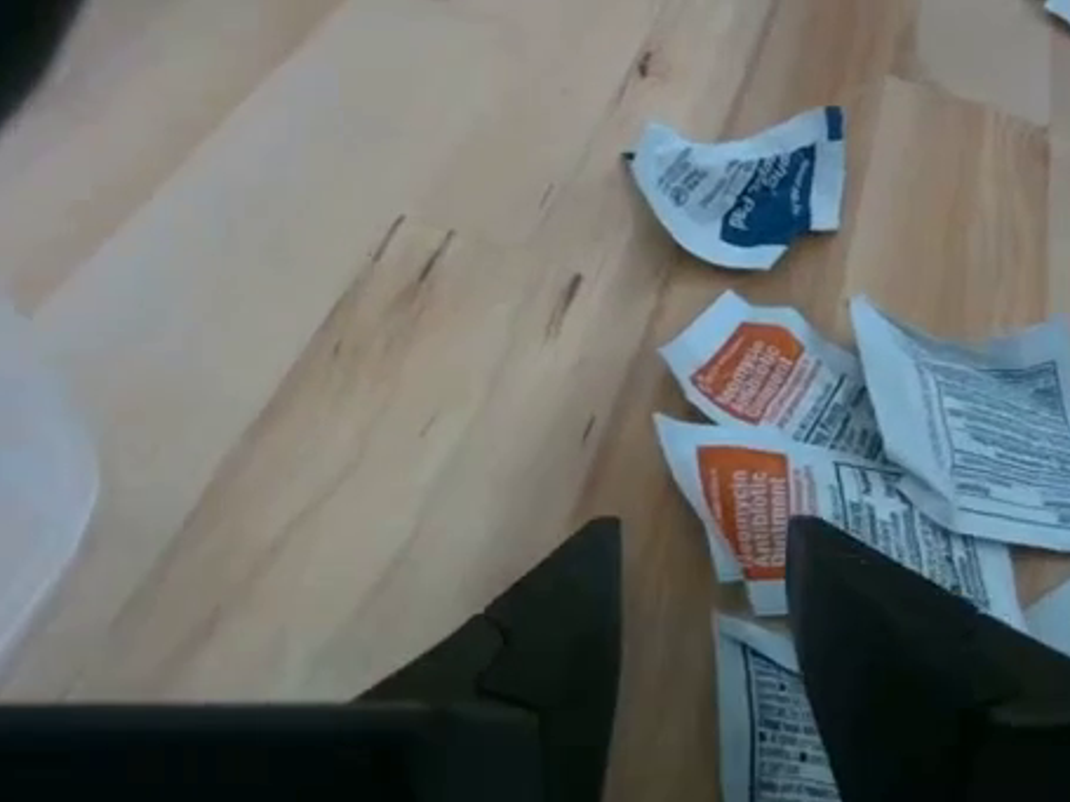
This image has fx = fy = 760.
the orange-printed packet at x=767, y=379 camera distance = 136 mm
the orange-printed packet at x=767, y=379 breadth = 37 mm
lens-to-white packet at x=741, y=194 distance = 157 mm
